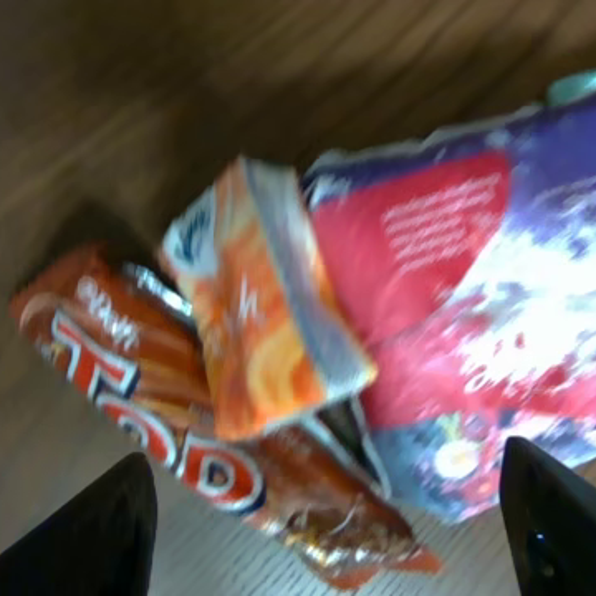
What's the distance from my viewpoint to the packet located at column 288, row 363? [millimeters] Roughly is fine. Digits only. 150
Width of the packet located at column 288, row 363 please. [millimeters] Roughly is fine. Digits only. 45
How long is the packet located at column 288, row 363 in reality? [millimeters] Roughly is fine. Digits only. 72
